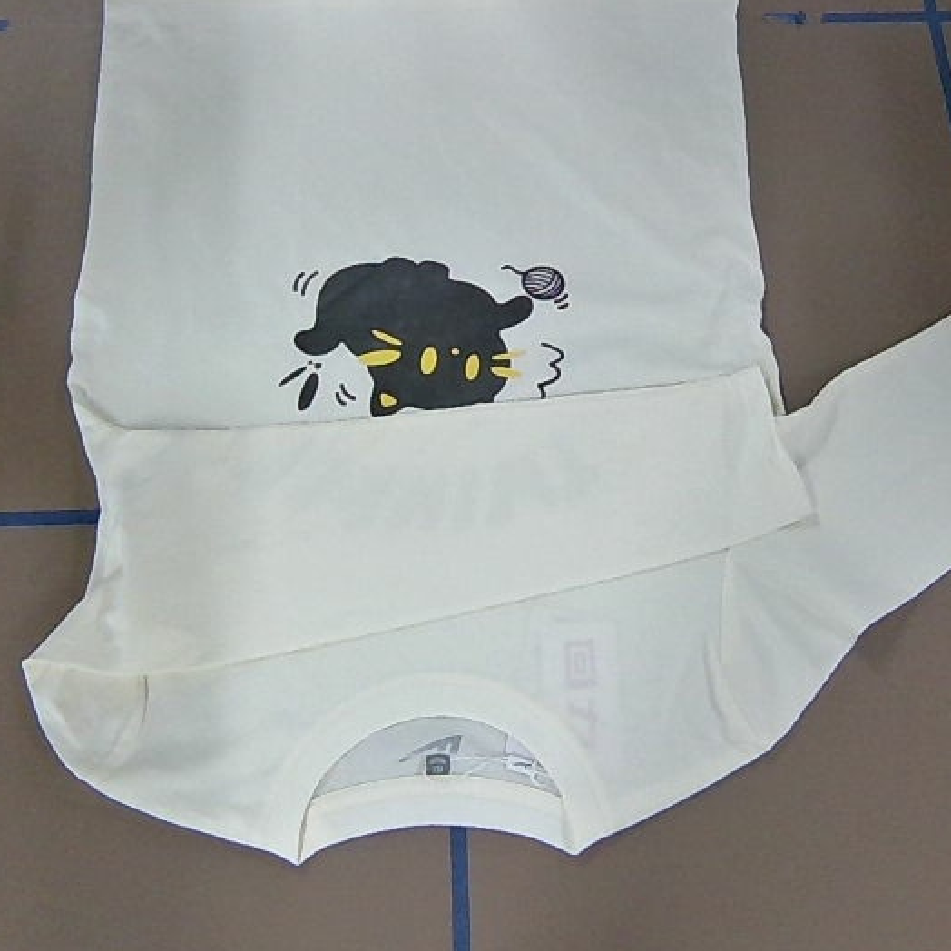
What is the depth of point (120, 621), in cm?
76.8
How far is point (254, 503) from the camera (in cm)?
82.1
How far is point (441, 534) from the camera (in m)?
0.821
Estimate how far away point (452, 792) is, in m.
0.754
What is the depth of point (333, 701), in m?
0.775
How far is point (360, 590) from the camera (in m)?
0.805
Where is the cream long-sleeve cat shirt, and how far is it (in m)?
(443, 447), 0.841 m
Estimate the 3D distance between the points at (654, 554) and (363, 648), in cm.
19.6
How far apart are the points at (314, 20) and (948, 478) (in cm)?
58.7
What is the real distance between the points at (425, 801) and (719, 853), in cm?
17.9
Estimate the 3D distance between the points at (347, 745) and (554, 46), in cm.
54.7
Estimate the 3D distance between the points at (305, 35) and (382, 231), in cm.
18.4
